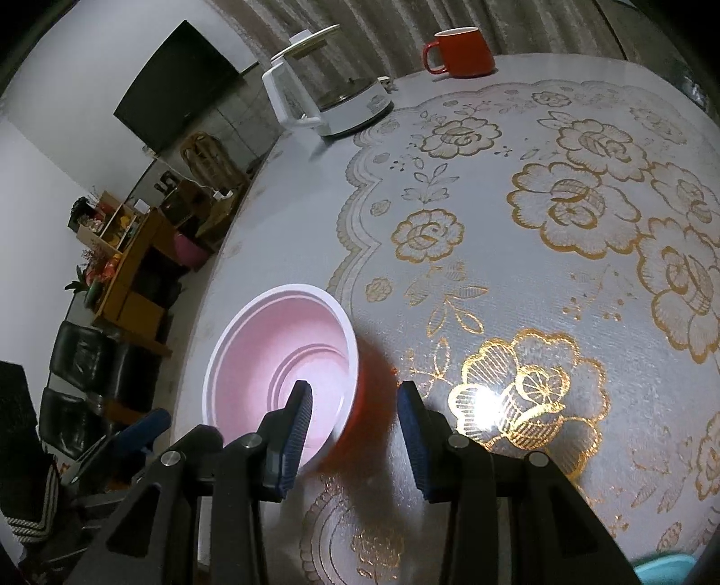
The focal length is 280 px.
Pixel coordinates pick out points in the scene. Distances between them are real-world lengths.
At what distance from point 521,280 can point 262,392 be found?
19.3 centimetres

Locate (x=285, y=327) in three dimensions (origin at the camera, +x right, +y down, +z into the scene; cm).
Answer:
(-4.7, 0.9, 18.6)

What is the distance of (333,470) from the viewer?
0.154m

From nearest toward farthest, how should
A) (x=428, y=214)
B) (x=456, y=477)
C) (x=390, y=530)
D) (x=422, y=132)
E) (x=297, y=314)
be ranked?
(x=456, y=477) → (x=390, y=530) → (x=297, y=314) → (x=428, y=214) → (x=422, y=132)

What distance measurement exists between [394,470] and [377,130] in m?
0.389

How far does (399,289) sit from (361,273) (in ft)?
0.127

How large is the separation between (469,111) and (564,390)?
32.6 centimetres

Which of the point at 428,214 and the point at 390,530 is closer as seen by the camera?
the point at 390,530

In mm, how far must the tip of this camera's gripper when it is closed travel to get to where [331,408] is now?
54

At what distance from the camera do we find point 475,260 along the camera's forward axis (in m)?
0.171

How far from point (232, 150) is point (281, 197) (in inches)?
73.11

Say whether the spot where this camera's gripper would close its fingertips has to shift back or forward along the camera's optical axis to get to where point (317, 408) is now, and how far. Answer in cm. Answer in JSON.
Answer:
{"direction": "forward", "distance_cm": 5.0}

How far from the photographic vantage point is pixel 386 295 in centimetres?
19.4

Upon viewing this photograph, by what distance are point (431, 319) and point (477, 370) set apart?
1.74 inches

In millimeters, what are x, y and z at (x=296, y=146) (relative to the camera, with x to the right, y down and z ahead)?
(-106, -307, 431)

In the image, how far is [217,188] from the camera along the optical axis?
178.7 centimetres

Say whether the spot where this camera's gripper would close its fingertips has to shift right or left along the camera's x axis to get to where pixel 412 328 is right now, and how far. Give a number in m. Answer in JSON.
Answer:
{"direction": "right", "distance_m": 0.036}

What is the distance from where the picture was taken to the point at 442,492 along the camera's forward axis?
0.065 meters

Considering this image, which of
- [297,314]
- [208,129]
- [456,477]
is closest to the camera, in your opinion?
[456,477]

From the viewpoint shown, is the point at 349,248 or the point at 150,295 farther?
the point at 150,295

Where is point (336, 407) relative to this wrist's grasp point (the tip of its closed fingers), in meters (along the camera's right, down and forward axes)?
(-0.013, 0.024, 0.044)

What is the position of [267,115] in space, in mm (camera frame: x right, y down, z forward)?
(-578, -1324, 1420)

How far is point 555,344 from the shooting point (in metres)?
0.124

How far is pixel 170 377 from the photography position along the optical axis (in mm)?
1859

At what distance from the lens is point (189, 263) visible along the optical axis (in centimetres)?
226.7

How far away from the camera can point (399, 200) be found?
23.2 cm

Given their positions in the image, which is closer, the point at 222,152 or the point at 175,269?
the point at 222,152
